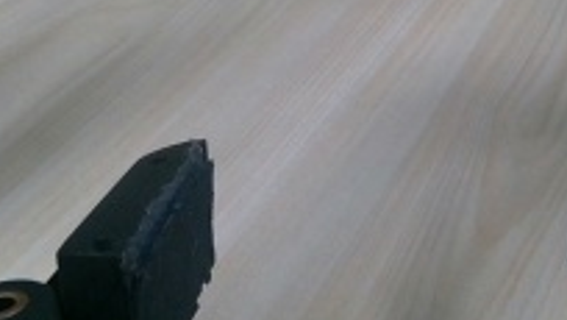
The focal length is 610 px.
Input: Work out how far point (x=240, y=265) is from the camera's viewpoint. I need it in mm. No need to be exact.
Output: 184
Input: Give me the depth of point (x=404, y=235). I need it in mm. No need to be exact.
Output: 190
Input: what depth is point (x=440, y=204) at
I need it in mm. No need to be exact.
Output: 197
Input: Compare the depth of point (x=421, y=307) and point (x=454, y=134). Which is farther?
Output: point (x=454, y=134)
